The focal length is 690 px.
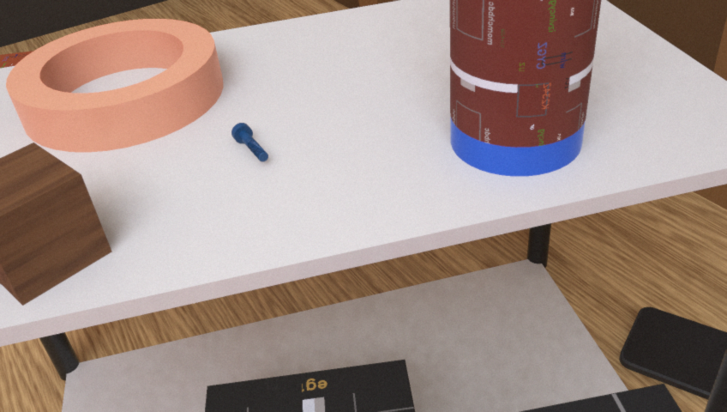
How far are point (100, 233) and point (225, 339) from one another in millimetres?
344

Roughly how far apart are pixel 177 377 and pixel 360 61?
32.0 cm

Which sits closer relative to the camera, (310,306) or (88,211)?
(88,211)

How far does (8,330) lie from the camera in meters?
0.252

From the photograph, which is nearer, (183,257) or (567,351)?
(183,257)

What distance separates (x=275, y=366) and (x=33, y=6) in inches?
36.27

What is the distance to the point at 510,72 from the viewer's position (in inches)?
10.68

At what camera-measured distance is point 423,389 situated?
1.780 feet

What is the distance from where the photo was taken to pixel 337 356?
22.67 inches

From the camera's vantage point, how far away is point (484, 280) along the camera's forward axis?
0.633 meters

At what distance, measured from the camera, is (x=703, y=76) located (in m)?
0.356

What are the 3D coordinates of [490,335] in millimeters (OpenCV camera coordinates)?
(107, 108, 581)

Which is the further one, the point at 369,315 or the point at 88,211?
the point at 369,315

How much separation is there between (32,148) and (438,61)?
0.720ft

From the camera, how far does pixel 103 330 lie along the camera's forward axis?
0.633m

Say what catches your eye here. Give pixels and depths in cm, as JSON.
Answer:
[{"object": "bolt", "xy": [247, 138], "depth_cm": 33.0}]

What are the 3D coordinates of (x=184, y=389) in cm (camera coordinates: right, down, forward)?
(-14.5, 14.8, 56.2)

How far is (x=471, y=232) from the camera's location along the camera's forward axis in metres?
0.279
